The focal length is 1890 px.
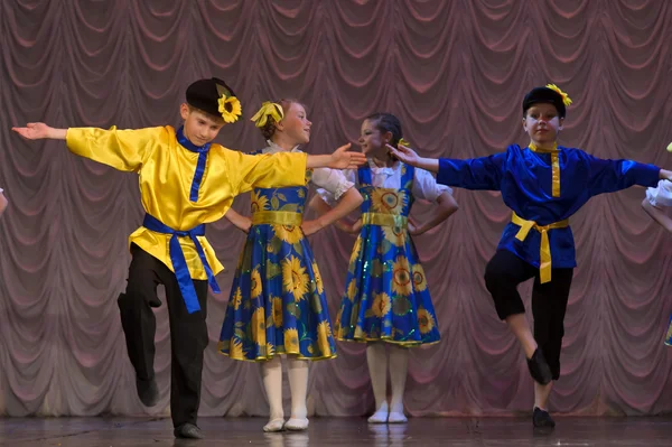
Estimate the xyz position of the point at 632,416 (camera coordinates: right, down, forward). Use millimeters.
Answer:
(1587, 1032, 10131)

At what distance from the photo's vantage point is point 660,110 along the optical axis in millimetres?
10612

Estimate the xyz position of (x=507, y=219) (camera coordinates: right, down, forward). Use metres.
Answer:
(0.96, -0.03, 10.60)

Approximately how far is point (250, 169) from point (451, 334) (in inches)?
126

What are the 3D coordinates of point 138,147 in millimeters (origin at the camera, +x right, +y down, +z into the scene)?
(-745, -287, 7124)

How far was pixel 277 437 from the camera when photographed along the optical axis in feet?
23.9

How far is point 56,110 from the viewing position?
1081 centimetres

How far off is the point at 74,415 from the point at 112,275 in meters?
0.84

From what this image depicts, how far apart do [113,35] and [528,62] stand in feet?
7.79

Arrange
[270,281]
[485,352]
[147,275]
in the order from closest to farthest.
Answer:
[147,275]
[270,281]
[485,352]

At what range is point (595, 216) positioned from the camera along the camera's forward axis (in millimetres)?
10507

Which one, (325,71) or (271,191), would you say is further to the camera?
(325,71)

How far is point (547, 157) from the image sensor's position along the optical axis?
823 centimetres

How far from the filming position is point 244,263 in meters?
8.39

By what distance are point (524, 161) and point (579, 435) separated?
1.48 meters

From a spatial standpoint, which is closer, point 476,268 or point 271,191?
point 271,191

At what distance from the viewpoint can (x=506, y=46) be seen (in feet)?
35.0

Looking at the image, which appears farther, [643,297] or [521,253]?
[643,297]

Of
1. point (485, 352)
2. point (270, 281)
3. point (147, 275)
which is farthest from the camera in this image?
point (485, 352)

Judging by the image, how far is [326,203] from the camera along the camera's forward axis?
9664 millimetres

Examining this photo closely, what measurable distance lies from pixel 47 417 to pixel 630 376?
3.18 m

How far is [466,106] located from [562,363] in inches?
60.5

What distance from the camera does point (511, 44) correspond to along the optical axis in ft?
35.0
